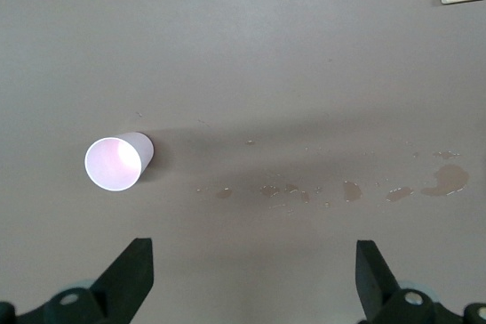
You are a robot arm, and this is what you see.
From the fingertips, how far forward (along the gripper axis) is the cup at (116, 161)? 36.4 centimeters
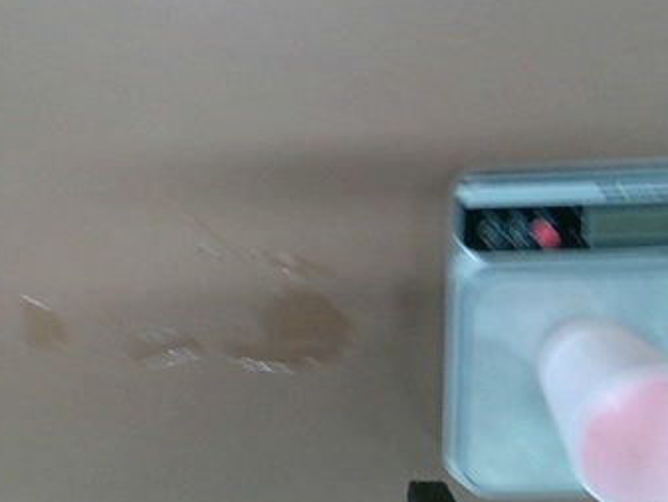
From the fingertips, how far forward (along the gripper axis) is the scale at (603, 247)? 27.6 centimeters
